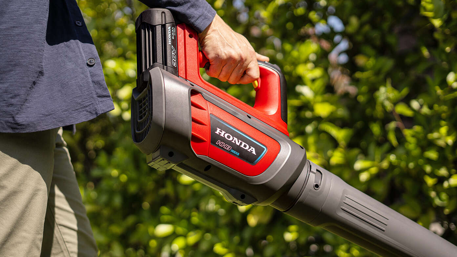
How long is the gray plastic housing located at column 204, row 168 at its longest point?
24.8 cm
Report the depth value at the leaf blower handle located at column 266, row 90.
75.4 cm
Guess the length of the leaf blower handle located at column 266, row 90.
16.7 cm
